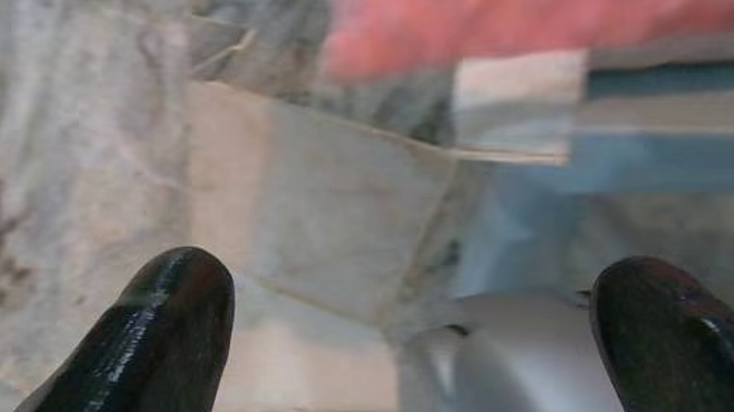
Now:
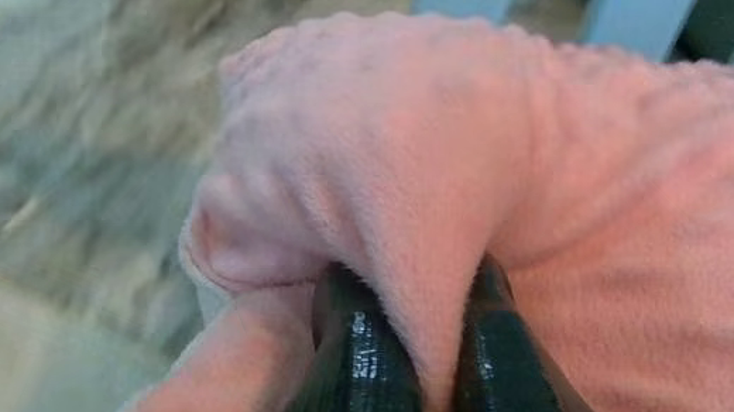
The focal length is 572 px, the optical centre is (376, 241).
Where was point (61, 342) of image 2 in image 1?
[297, 124]
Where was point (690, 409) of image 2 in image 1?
out of view
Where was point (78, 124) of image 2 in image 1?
out of view
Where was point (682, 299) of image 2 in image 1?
out of view
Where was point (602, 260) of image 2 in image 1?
out of view
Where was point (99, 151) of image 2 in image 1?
out of view
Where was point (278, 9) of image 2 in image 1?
out of view
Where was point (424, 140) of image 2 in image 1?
out of view
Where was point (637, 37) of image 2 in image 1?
out of view
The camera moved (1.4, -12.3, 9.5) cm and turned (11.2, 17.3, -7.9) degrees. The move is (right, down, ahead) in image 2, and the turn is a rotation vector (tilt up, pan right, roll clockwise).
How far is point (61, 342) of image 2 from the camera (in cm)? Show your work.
Same point in image 1: (297, 124)
Lens distortion: small
Corrected for the turn = (297, 124) rotated by (-11.2, -17.3, 7.9) degrees = (122, 210)
Shift in y = 210 - 342 = -132 px
Pixels from centre = 210 - 241 = -31 px
Depth = (focal length * move down - pixels from centre * move ahead) / shift = (572 * (-12.3) - (-31) * 9.5) / (-132) = (-7035.6 - (-294.5)) / (-132) = -6741.1 / (-132) = 51.1 cm
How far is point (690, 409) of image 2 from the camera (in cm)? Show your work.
Same point in image 1: out of view, so can't triangulate
Depth by eye ≈ 8.4 cm
